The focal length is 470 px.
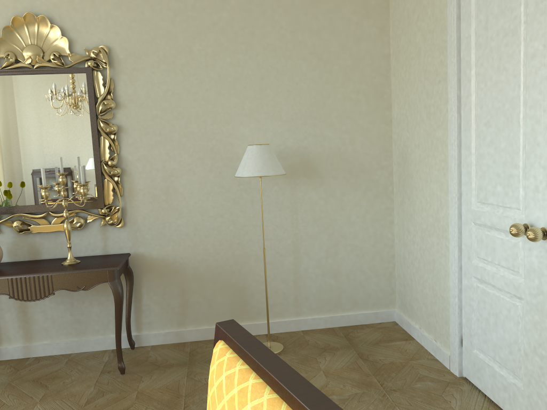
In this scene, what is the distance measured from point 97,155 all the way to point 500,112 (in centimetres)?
273

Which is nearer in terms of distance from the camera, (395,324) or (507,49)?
(507,49)

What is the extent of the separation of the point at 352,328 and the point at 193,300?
1.34m

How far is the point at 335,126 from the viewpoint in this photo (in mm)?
3829

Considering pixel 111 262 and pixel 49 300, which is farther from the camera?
pixel 49 300

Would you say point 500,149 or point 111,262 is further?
point 111,262

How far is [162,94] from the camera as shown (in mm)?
3624

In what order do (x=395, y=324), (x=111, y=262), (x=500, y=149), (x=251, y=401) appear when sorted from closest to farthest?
(x=251, y=401) → (x=500, y=149) → (x=111, y=262) → (x=395, y=324)

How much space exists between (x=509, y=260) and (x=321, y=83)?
200 centimetres

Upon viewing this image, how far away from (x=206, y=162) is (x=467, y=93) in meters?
1.94

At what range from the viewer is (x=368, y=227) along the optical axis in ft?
13.0

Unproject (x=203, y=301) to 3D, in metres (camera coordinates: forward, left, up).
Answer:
(3.83, 0.57, -0.78)

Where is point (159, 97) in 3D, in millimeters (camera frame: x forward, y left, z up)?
(3624, 868, 819)

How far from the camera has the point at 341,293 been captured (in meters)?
3.98

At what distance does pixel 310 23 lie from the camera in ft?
12.2

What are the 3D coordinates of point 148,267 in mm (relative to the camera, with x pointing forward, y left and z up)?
(3747, 987, -492)

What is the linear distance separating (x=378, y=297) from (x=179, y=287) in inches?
65.6

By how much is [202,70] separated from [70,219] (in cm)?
152

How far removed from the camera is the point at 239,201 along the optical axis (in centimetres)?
379

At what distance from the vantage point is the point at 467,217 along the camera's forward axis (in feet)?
9.35

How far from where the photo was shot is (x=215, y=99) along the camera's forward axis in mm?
3681

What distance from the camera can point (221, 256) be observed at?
150 inches

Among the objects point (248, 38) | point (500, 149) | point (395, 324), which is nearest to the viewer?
point (500, 149)
